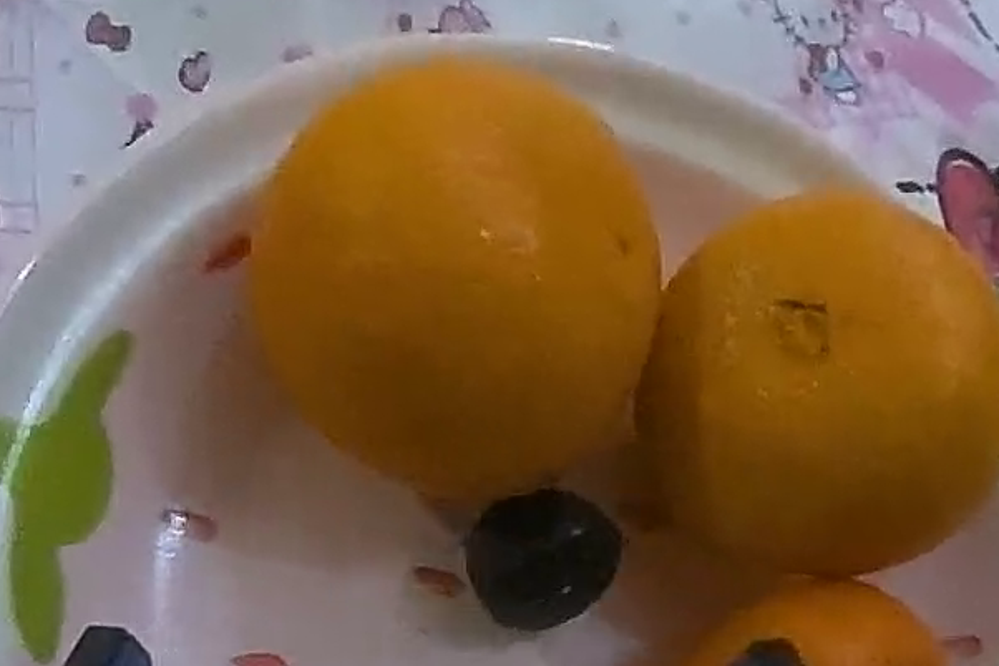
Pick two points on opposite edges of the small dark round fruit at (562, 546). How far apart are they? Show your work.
Physical size ≈ 2.4 cm
Edges: (473, 591), (613, 521)
Size in pixels = √((613 - 473)² + (591 - 521)²) = 157 px
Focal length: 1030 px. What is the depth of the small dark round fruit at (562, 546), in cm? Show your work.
Distance from the camera = focal length · physical size / size in pixels = 1030 · 2.4 / 157 = 15.7 cm
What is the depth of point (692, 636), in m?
0.164
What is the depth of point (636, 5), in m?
0.202
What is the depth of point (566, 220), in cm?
13.5
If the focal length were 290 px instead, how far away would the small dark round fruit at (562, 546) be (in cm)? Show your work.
Distance from the camera = focal length · physical size / size in pixels = 290 · 2.4 / 157 = 4.4 cm
